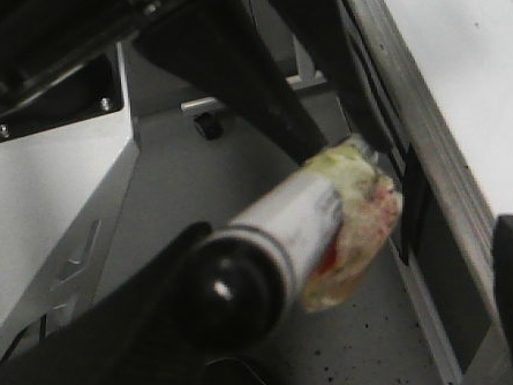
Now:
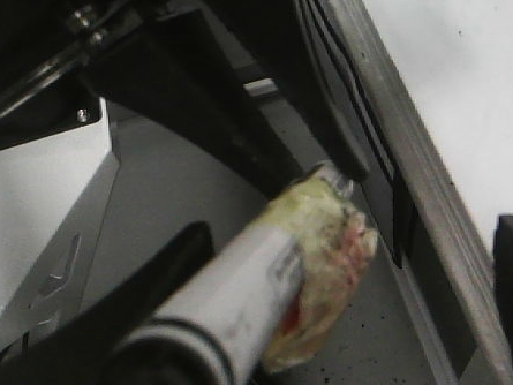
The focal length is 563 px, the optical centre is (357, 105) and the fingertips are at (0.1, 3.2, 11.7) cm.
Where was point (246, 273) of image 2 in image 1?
[298, 203]
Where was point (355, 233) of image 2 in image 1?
[385, 190]
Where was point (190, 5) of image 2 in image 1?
out of view
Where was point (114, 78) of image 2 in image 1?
[165, 48]
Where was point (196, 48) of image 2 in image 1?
[234, 24]
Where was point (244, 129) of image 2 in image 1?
[280, 100]
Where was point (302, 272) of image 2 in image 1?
[341, 215]
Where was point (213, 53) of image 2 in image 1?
[249, 29]
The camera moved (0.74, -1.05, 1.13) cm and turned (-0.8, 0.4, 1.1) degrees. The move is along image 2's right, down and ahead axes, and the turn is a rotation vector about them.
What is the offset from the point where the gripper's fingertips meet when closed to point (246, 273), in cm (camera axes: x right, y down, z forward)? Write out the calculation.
Same point in image 1: (298, 203)
Lens distortion: small
Without the rotation = (298, 203) rotated by (0.8, -0.4, -1.1) degrees = (296, 196)
Disparity in y = 196 - 273 = -77 px
Pixels from centre = 196 - 105 = 91 px
Depth = (focal length × move down - pixels from centre × move ahead) / disparity = (563 × (-1.05) - 91 × 1.13) / (-77) = (-591.15 - 102.83) / (-77) = -693.98 / (-77) = 9.0 cm
Right of the camera = (x - centre x) × depth / focal length = (246 - 357) × 9.0 / 563 = -1.8 cm
Down from the camera = (y - centre y) × depth / focal length = (273 - 105) × 9.0 / 563 = 2.7 cm
Offset = (right, down, depth) - fingertips = (-1.8, 2.7, 9.0) - (0.1, 3.2, 11.7) = (-1.9, -0.5, -2.7) cm
Is that point where the fingertips would close? maybe
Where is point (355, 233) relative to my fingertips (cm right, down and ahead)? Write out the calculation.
Same point in image 1: (385, 190)
Lens distortion: small
Without the rotation = (385, 190) rotated by (0.8, -0.4, -1.1) degrees = (383, 181)
Disparity in y = 181 - 233 = -52 px
Pixels from centre = 181 - 105 = 76 px
Depth = (focal length × move down - pixels from centre × move ahead) / disparity = (563 × (-1.05) - 76 × 1.13) / (-52) = (-591.15 - 85.88) / (-52) = -677.03 / (-52) = 13.0 cm
Right of the camera = (x - centre x) × depth / focal length = (355 - 357) × 13.0 / 563 = 0.0 cm
Down from the camera = (y - centre y) × depth / focal length = (233 - 105) × 13.0 / 563 = 3.0 cm
Offset = (right, down, depth) - fingertips = (0.0, 3.0, 13.0) - (0.1, 3.2, 11.7) = (-0.1, -0.2, 1.3) cm
Is that point where the fingertips would close? maybe
